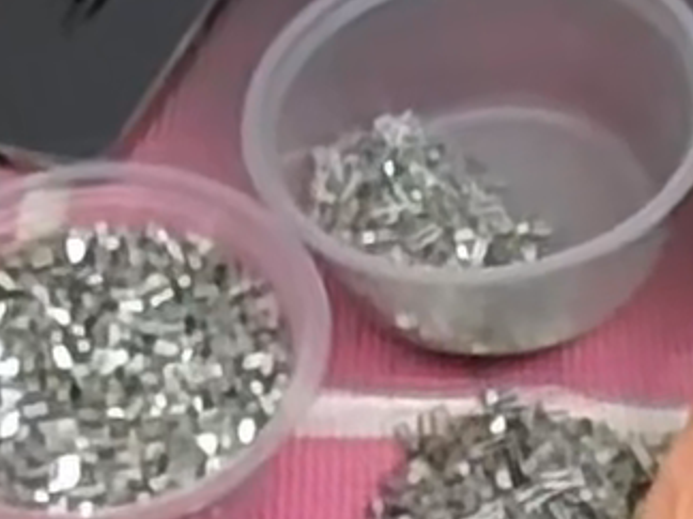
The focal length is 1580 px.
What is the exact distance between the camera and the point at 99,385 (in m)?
0.43

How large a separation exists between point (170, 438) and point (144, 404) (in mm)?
18

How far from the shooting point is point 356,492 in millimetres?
449

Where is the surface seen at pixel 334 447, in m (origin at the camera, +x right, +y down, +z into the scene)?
(-0.003, 0.055, 0.459)

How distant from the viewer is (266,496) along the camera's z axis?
450 mm

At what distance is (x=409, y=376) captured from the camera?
18.78 inches

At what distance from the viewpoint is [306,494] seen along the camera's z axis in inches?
17.67

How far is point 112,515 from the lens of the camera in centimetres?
38.8

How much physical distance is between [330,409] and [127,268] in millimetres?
74

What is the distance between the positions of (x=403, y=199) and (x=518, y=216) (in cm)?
4.3

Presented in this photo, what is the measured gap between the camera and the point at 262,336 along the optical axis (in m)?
0.43

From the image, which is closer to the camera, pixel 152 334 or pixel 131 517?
pixel 131 517

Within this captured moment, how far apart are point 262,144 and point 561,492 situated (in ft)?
0.43

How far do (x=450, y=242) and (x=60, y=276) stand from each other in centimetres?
11.4

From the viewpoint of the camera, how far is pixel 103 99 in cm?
57.2

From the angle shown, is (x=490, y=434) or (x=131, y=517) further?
(x=490, y=434)

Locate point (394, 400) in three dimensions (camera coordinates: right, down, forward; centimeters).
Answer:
(1.4, 4.2, 47.2)

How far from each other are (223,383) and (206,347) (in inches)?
0.64

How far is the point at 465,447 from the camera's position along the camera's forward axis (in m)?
0.45

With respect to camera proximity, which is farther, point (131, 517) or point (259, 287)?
point (259, 287)

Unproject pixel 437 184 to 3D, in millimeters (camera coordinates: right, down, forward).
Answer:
(29, -23, 496)
